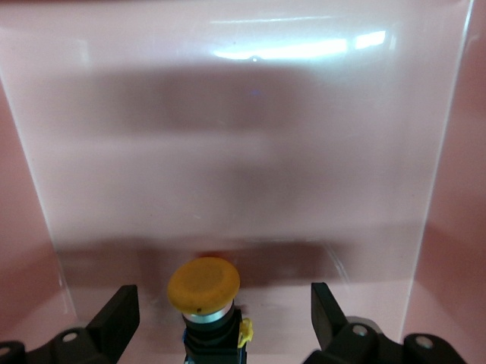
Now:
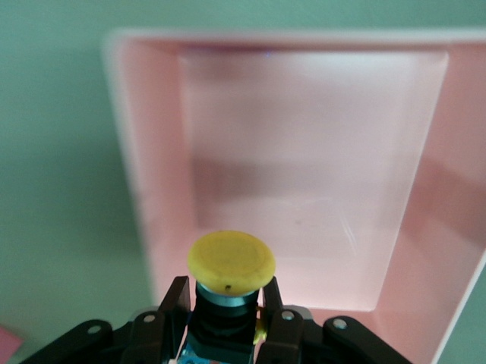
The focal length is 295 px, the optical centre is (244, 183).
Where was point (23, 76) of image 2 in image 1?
out of view
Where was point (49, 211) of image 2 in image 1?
out of view
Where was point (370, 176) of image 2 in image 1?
[334, 222]
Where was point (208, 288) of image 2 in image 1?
moved
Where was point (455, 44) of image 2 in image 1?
out of view
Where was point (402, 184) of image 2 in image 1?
[390, 234]
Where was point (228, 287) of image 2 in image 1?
moved
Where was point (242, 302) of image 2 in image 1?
moved
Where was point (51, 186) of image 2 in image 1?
out of view
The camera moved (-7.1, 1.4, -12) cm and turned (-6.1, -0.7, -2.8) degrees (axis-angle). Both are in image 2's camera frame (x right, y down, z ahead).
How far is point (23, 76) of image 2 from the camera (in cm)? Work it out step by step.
Match in image 1: out of view, so can't triangulate
Depth by eye ~ 27.3 cm
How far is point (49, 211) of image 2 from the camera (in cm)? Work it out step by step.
Match in image 1: out of view, so can't triangulate
Depth by eye ~ 34.4 cm
